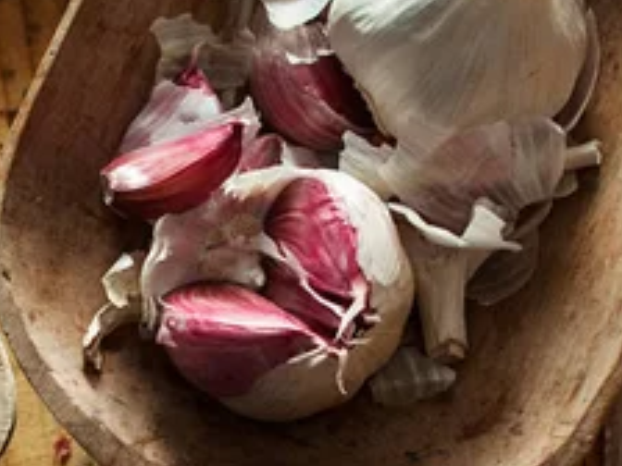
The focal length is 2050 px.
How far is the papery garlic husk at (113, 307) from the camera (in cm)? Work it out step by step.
Edges: (137, 251), (97, 374)
True size ≈ 2.5 cm
Size in pixels = √((137 − 97)² + (374 − 251)²) = 129 px
Depth = focal length × true size ÷ size in pixels = 2050 × 2.5 ÷ 129 = 39.7 cm
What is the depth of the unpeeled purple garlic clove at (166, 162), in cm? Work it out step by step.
Edges: (104, 201), (244, 146)
True size ≈ 2.8 cm
Size in pixels = √((244 − 104)² + (201 − 146)²) = 150 px
Depth = focal length × true size ÷ size in pixels = 2050 × 2.8 ÷ 150 = 38.3 cm
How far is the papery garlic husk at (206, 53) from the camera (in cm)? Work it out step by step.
Edges: (157, 58), (248, 58)
True size ≈ 1.8 cm
Size in pixels = 248 − 157 = 91 px
Depth = focal length × true size ÷ size in pixels = 2050 × 1.8 ÷ 91 = 40.5 cm
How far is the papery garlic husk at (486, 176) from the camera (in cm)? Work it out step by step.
Edges: (341, 170), (600, 154)
True size ≈ 4.9 cm
Size in pixels = √((600 − 341)² + (170 − 154)²) = 259 px
Depth = focal length × true size ÷ size in pixels = 2050 × 4.9 ÷ 259 = 38.8 cm
